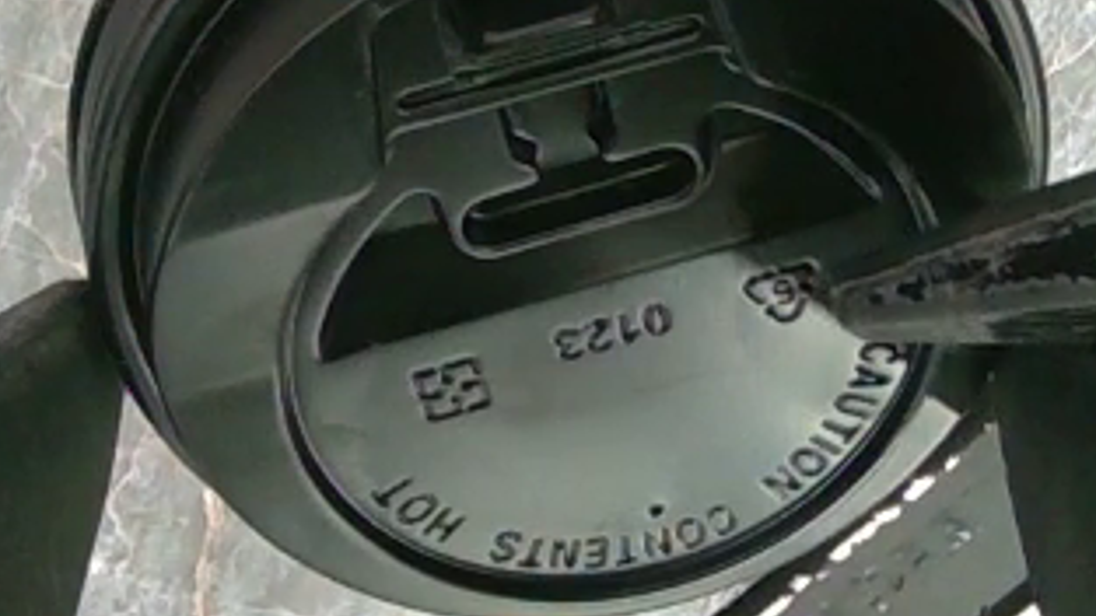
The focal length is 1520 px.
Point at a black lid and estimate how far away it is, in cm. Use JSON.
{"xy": [562, 43], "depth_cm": 11.9}
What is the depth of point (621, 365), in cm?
13.5
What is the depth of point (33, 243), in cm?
25.8
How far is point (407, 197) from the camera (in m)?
0.123
